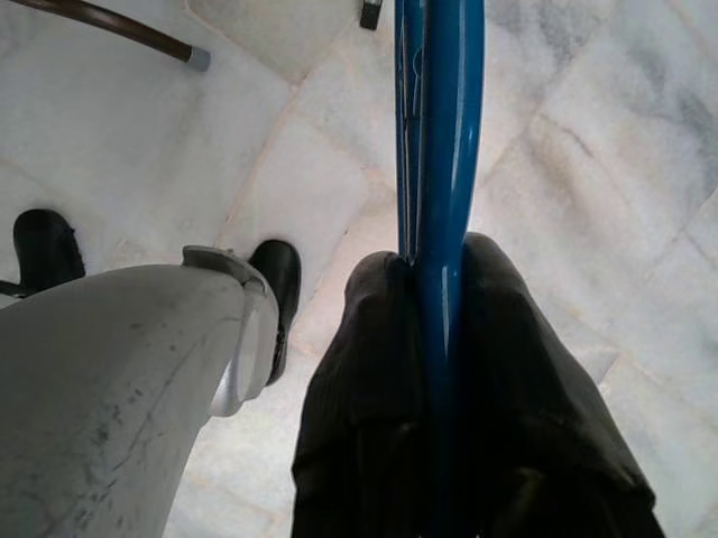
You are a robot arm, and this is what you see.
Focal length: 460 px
(1) Depth reading at the point at 72,65?
A) 351 millimetres
B) 564 millimetres
Solution: B
(2) I want to know how far the point at 273,415 is from the point at 258,409.
Solution: 21 millimetres
(3) i need the depth for the point at 511,209
A) 4604 millimetres
B) 1220 millimetres
C) 628 millimetres
D) 2370 millimetres
Solution: C
(4) Length of the straight line joining the point at 511,209 and the point at 143,428?
A) 1278 millimetres
B) 584 millimetres
Solution: B
(5) how far is the point at 480,302 from the point at 72,65 in real life
A) 1978 millimetres
B) 1154 millimetres
C) 673 millimetres
Solution: C
